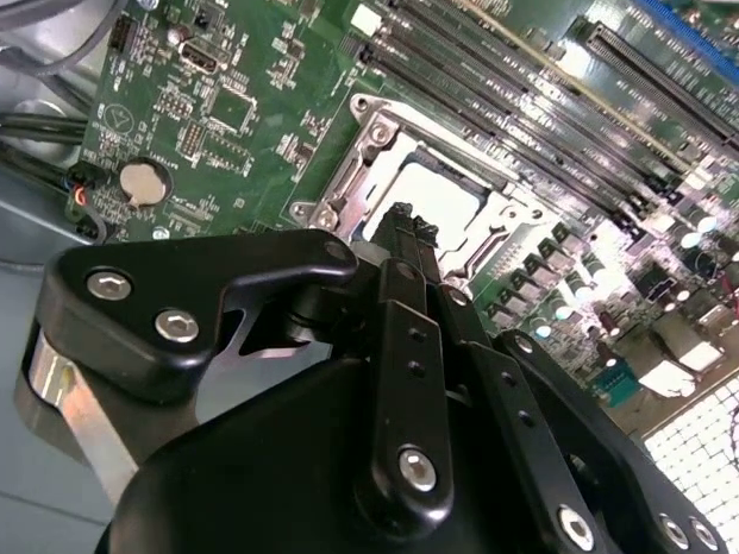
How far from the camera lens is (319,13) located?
0.572 ft

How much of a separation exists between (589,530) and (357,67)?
171mm

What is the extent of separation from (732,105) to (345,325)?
0.191 metres

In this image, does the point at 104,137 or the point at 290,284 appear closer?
the point at 290,284

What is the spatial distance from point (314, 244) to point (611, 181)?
155 millimetres

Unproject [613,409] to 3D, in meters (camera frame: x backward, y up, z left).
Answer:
(-0.270, -0.076, -0.139)

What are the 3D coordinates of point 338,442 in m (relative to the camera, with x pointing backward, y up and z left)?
(-0.070, -0.025, 0.005)

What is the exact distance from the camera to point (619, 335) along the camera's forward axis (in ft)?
0.838

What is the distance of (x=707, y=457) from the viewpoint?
8.51 inches

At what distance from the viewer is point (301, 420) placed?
0.234 ft

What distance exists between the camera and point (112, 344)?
66 millimetres

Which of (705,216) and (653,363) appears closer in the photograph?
(705,216)

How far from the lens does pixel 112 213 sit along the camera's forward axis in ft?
0.727

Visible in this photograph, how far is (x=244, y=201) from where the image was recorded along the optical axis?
8.53 inches

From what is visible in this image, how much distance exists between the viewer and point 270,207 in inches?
8.59

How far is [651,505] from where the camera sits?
0.080m

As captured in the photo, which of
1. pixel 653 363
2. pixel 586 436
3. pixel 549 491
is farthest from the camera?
pixel 653 363

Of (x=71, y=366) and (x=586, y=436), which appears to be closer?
(x=71, y=366)

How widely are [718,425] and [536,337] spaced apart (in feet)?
0.291

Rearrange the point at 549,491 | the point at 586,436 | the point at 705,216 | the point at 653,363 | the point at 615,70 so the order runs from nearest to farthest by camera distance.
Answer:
the point at 549,491
the point at 586,436
the point at 615,70
the point at 705,216
the point at 653,363

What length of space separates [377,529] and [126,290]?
2.00 inches

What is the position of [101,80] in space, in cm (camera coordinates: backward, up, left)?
(-18.9, 8.0, 10.9)

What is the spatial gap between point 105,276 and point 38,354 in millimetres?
17
